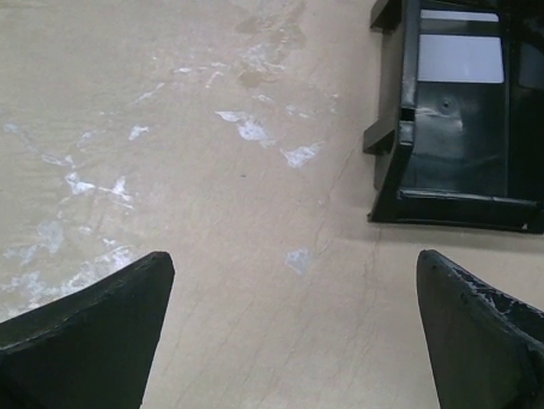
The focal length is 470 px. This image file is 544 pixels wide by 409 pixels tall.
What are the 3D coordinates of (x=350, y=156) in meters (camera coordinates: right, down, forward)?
(0.054, -0.033, 0.317)

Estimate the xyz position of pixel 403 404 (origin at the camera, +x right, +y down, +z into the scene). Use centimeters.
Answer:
(8.7, 13.3, 30.7)

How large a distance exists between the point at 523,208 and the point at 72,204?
0.281 metres

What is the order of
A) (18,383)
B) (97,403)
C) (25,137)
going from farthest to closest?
(25,137)
(97,403)
(18,383)

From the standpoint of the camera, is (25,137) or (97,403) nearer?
(97,403)

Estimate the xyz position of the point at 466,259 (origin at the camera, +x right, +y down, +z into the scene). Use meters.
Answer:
(0.137, 0.039, 0.317)

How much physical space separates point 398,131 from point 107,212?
187 millimetres

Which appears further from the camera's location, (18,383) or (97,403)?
(97,403)

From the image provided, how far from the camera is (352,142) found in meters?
0.318

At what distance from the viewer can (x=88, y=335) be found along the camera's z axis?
97 millimetres

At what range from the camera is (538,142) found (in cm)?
28.8

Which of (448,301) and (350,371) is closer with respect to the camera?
(448,301)

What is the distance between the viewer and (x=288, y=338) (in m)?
0.306

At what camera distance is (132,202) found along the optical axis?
0.306 meters

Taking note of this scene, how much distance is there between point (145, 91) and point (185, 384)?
0.188 m

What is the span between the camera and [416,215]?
28.0cm

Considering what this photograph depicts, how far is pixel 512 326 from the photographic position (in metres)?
0.082

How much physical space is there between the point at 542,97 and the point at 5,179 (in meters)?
0.347

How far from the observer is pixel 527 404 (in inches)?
2.78

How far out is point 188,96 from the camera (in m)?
0.313

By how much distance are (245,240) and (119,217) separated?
0.263 ft

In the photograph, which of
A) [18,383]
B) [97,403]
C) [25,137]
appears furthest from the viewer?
[25,137]

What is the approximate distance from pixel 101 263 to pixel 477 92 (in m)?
0.282
